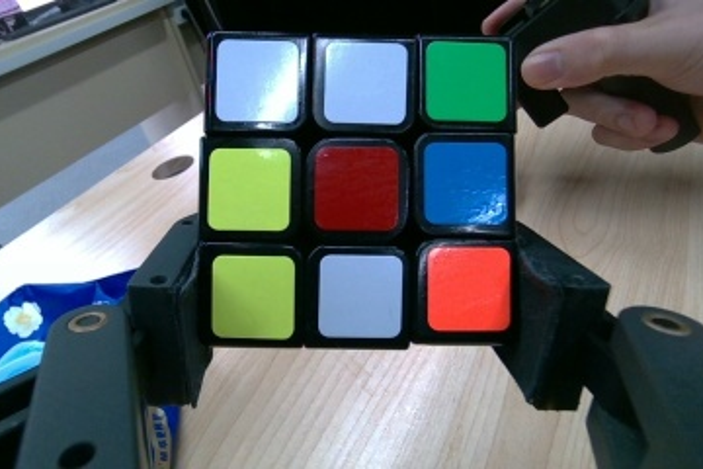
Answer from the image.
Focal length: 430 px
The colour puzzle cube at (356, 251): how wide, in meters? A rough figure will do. The colour puzzle cube at (356, 251): about 0.06 m.
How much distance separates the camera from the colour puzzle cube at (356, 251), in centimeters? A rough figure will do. It's roughly 8 cm from the lens.
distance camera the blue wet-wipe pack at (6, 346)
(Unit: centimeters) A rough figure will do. About 24 cm from the camera.
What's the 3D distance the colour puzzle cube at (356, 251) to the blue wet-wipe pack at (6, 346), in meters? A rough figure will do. Close to 0.25 m.
